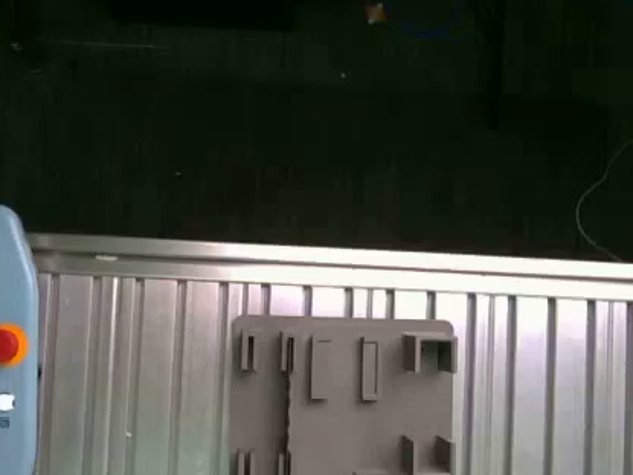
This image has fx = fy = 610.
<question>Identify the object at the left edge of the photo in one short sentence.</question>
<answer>It is a light blue device with a red button ringed in orange, probably a robot's control pendant.</answer>
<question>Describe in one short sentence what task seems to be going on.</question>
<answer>A robot seems to be set up to work with a grey slotted fixture, though no part is being handled in view.</answer>
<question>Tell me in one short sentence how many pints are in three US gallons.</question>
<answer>There are 24 pints in three US gallons.</answer>
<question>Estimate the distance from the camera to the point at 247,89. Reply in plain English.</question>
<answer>Along the camera's viewing axis, the point at 247,89 is 42.8 in out.</answer>
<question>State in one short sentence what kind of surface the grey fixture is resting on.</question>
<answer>It rests on a silvery metal surface with long parallel grooves.</answer>
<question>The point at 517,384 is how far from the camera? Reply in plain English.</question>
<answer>Seen from the camera, the point at 517,384 lies at a depth of 16.3 in.</answer>
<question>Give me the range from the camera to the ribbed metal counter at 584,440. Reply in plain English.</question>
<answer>The ribbed metal counter at 584,440 sits 16.2 in from the camera.</answer>
